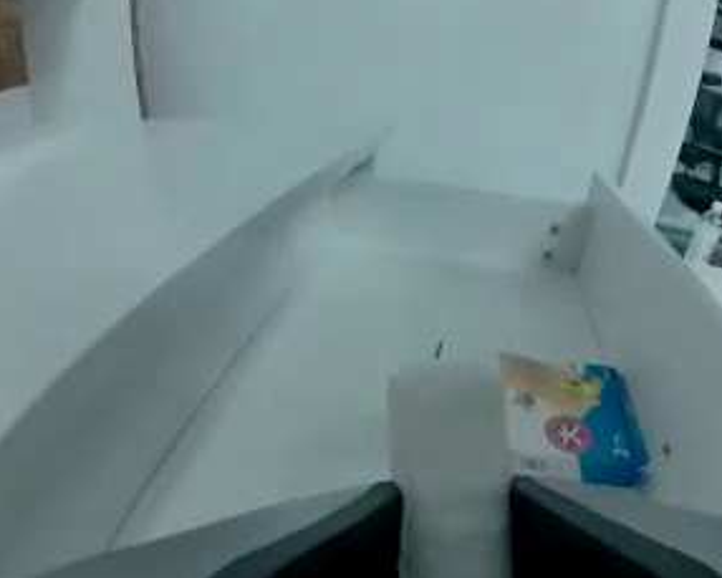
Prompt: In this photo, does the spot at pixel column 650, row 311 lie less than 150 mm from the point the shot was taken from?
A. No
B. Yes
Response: A

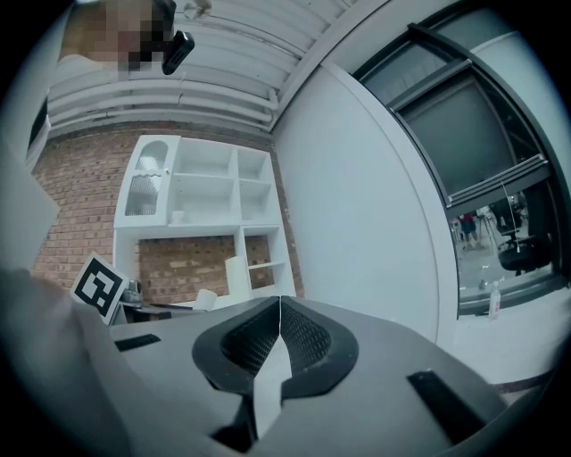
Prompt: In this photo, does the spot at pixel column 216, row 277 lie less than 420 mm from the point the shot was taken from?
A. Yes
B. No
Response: B

